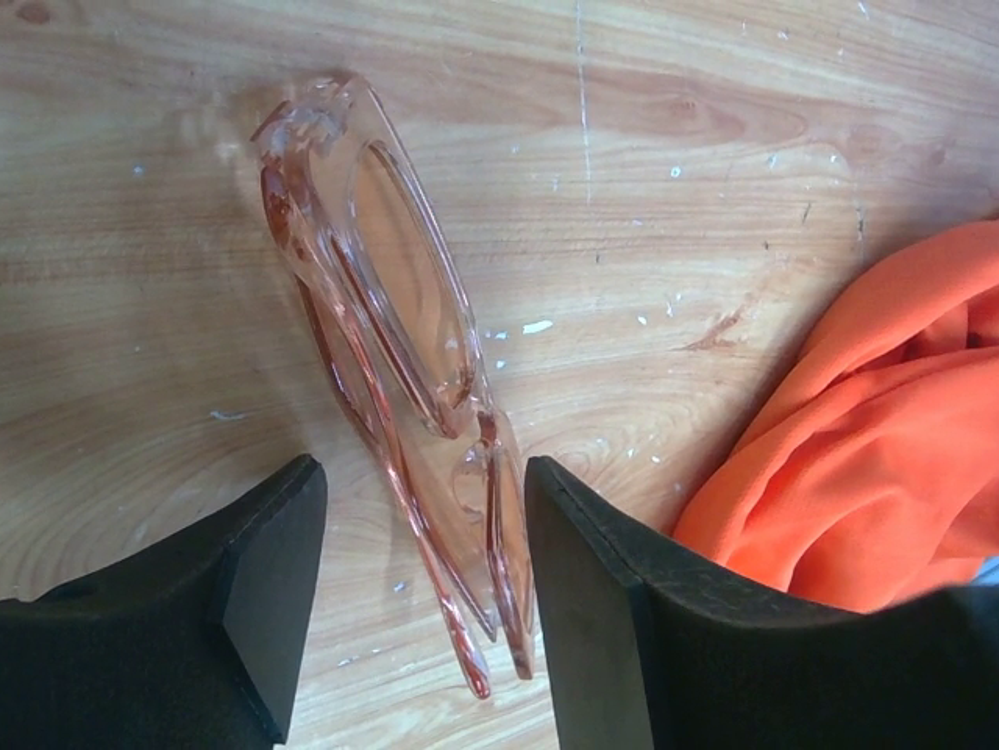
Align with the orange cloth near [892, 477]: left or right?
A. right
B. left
A
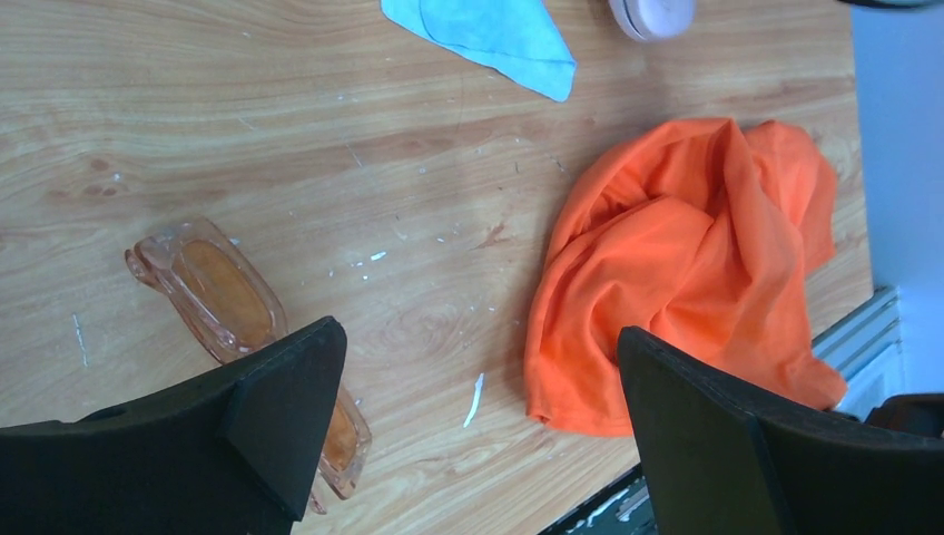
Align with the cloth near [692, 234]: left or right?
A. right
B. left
A
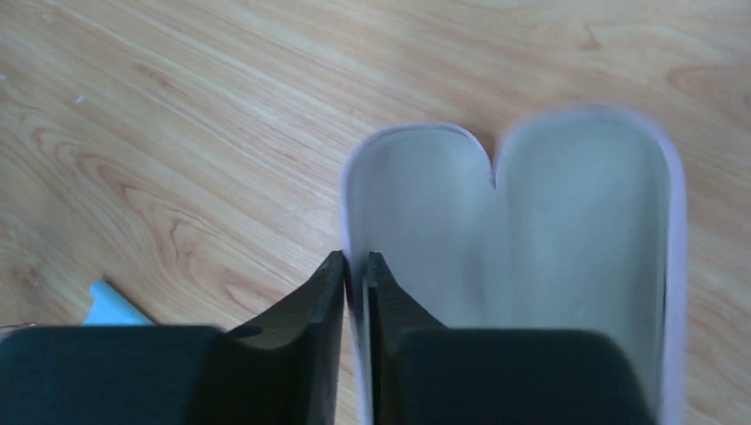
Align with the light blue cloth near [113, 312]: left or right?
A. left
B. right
A
